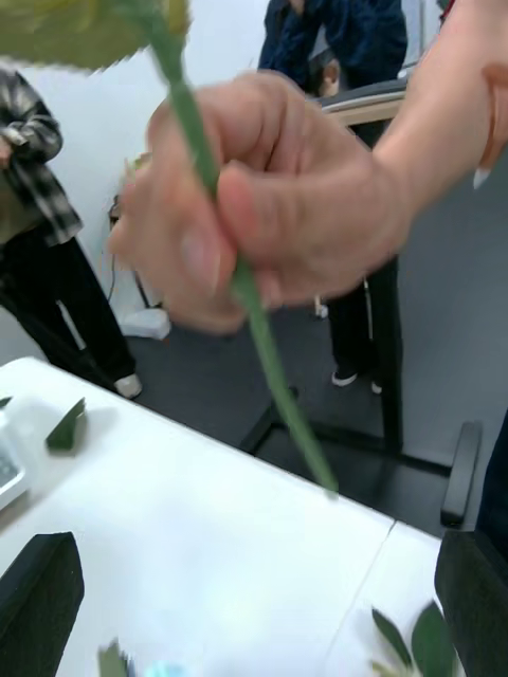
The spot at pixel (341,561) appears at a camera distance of 16 inches.
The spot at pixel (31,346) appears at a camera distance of 87 inches.
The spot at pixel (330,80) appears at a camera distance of 43 inches.
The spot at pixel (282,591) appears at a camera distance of 15 inches.
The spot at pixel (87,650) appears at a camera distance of 15 inches.
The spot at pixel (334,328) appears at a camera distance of 66 inches.
